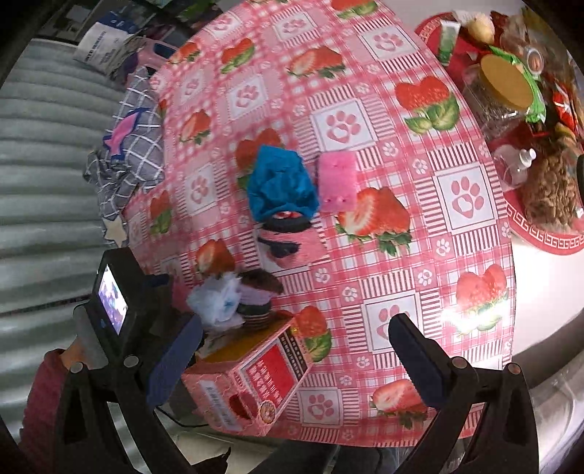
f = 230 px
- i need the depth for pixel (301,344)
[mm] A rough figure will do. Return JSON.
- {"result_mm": 278}
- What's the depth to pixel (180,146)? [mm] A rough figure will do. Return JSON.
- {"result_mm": 360}
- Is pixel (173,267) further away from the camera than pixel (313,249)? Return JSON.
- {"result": true}
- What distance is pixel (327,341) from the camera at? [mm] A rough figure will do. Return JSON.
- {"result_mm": 277}
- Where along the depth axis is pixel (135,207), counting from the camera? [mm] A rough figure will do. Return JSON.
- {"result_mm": 429}
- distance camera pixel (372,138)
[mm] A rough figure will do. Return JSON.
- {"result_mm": 237}
